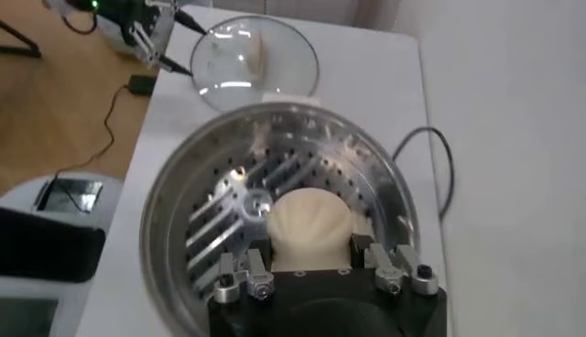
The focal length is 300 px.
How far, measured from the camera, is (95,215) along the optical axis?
1005 millimetres

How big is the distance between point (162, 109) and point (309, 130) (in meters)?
0.360

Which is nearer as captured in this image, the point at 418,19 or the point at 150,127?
the point at 150,127

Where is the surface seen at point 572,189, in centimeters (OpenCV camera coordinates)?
(30.1, 1.6, 32.5)

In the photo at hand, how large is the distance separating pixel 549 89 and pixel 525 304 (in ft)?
0.876

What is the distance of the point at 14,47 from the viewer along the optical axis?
1.499 m

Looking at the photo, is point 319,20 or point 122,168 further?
point 122,168

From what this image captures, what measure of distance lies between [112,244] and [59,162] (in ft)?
3.618

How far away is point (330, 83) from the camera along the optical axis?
26.51 inches

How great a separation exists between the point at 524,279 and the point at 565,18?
0.322 meters

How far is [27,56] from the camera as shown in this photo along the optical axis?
1509 millimetres

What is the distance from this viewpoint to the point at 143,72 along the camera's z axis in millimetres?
1540

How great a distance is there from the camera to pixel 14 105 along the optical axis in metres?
1.397

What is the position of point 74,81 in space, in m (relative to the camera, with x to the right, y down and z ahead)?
(-1.098, -0.462, 1.484)

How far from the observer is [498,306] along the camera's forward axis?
40.6 cm

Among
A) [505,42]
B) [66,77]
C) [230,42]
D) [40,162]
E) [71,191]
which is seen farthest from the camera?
[66,77]

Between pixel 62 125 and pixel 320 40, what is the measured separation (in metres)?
1.327

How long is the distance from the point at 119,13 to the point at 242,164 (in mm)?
319

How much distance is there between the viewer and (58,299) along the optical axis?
87.5cm

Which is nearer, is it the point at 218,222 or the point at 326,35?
the point at 218,222

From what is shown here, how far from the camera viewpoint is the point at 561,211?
0.333 metres

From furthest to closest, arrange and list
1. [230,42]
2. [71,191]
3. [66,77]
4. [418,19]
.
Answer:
1. [66,77]
2. [71,191]
3. [418,19]
4. [230,42]

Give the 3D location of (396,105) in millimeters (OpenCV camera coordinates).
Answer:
(227, -153, 675)
